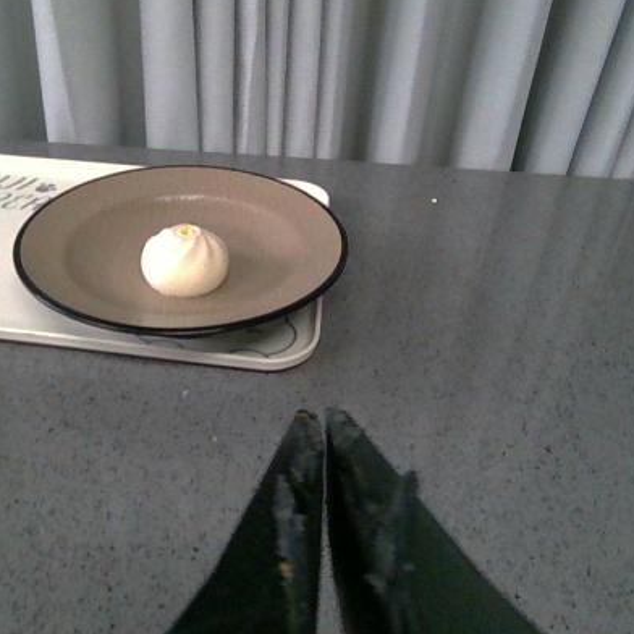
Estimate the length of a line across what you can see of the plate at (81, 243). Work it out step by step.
Physical size ≈ 21.9 cm
Opposite edges: (13, 251), (346, 251)
Size in the image = 346 - 13 = 333 px
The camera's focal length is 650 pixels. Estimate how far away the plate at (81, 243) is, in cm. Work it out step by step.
Distance = focal length · physical size / size in the image = 650 · 21.9 / 333 = 42.7 cm
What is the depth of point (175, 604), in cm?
27.3
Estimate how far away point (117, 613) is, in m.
0.269
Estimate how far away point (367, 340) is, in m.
0.434
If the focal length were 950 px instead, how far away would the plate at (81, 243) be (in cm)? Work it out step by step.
Distance = focal length · physical size / size in the image = 950 · 21.9 / 333 = 62.5 cm
